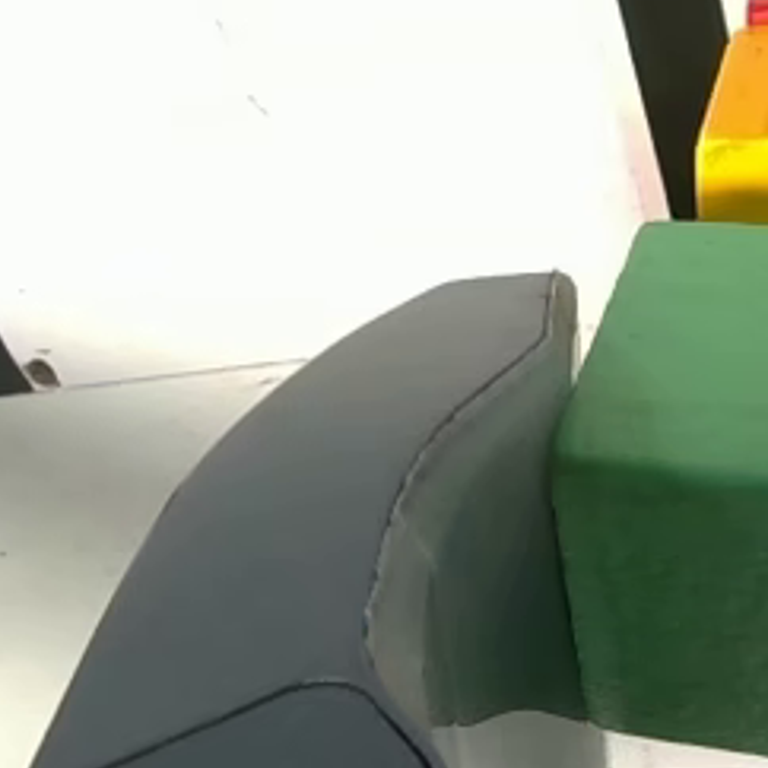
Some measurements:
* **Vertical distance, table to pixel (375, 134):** 0.0 cm
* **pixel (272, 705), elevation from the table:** 17.3 cm
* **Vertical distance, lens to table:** 21.8 cm
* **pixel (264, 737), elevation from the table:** 17.5 cm
